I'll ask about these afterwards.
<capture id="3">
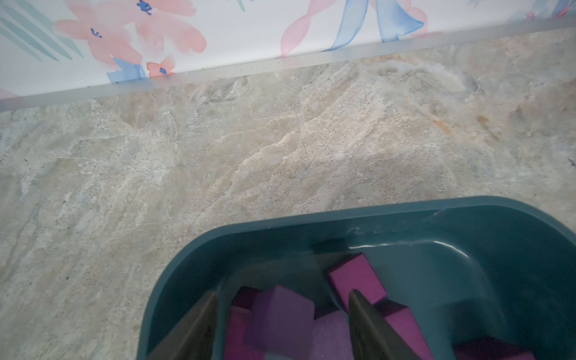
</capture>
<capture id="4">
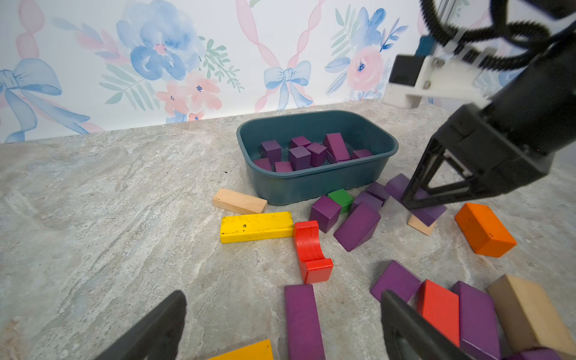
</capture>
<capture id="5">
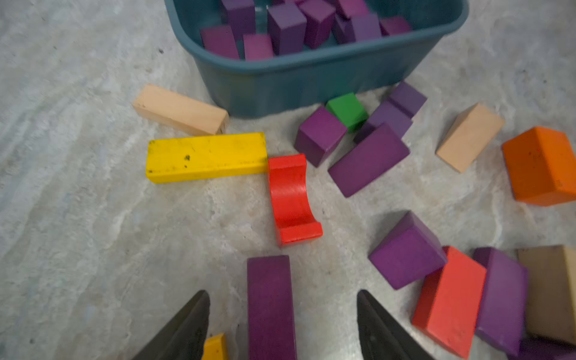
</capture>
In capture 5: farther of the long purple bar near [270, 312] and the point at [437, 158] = point at [437, 158]
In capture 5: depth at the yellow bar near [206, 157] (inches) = 6.0
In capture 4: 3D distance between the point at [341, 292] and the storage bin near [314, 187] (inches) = 5.0
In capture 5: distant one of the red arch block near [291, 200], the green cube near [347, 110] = green cube
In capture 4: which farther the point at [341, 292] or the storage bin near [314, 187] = storage bin near [314, 187]
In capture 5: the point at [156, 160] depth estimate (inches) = 5.9
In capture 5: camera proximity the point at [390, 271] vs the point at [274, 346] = point at [274, 346]
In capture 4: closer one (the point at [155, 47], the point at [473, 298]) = point at [473, 298]
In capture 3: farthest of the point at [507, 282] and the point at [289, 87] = point at [289, 87]
